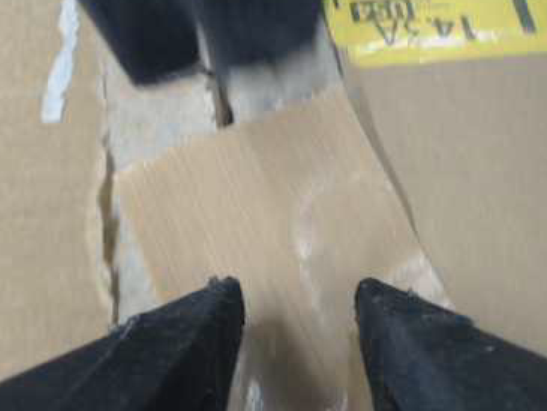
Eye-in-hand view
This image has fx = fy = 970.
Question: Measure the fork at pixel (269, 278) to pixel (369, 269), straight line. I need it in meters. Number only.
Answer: Can't see any fork

